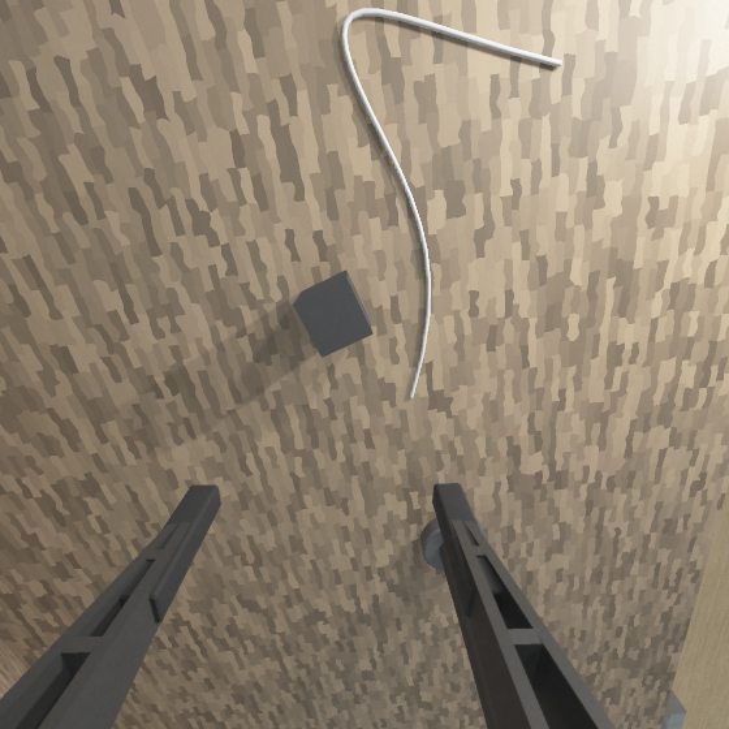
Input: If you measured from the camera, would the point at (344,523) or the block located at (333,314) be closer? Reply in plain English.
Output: Between the point at (344,523) and the block located at (333,314), the one that comes first in depth is the block located at (333,314).
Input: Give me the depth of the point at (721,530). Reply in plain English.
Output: The distance between the lens and the point at (721,530) is 184.4 cm.
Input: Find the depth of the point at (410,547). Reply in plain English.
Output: The depth of the point at (410,547) is 49.3 cm.
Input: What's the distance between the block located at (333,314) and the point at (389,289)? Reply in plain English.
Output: Measured point to point, the block located at (333,314) and the point at (389,289) are 8.7 cm apart.
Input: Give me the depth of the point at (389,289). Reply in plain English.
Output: The depth of the point at (389,289) is 35.8 cm.
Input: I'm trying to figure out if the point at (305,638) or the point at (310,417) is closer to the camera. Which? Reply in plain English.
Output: In this photo, of the point at (305,638) and the point at (310,417), the one closer to the camera is the point at (310,417).
